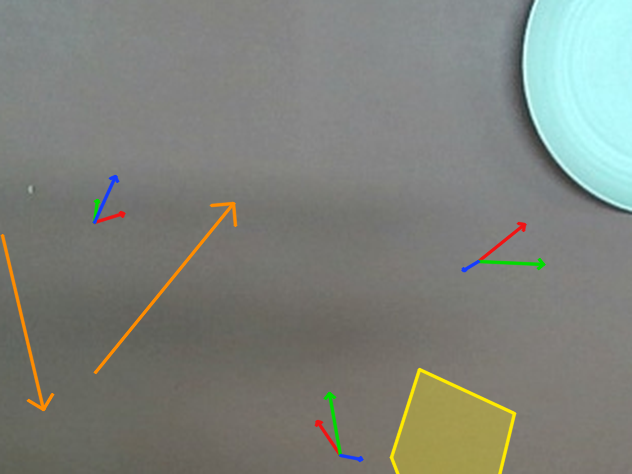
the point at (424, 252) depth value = 24 inches
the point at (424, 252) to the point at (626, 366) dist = 7 inches
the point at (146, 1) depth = 24 inches
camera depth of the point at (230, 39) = 24 inches
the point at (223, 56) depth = 24 inches
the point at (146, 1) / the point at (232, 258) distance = 8 inches
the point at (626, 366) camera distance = 23 inches
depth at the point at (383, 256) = 24 inches
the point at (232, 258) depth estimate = 25 inches
